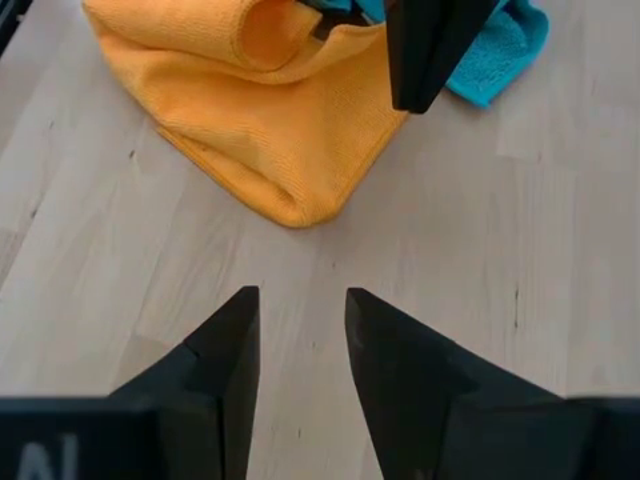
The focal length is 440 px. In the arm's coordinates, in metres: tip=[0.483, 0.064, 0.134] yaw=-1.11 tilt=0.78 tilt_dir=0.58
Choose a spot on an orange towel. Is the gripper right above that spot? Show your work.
Orange towel: pixel (264, 98)
Going straight down, the gripper lands at: (318, 376)
Error right in the image ≈ -0.028 m
Error up in the image ≈ 0.169 m
Image right, in the arm's axes = (cos(yaw), sin(yaw)) = (cos(-1.11), sin(-1.11)) = (0.445, -0.896)
Image up, in the arm's axes = (-sin(yaw), cos(yaw)) = (0.896, 0.445)
Move = error right * image right + error up * image up = -0.028 * (0.445, -0.896) + 0.169 * (0.896, 0.445) = (0.139, 0.100) m
Target = tip + move = (0.483, 0.064) + (0.139, 0.100) = (0.622, 0.164) m
Distance to move = sqrt(0.139^2 + 0.100^2) = 0.171 m
Lined up (within 0.02 m)? 0.171 >= 0.02, so no
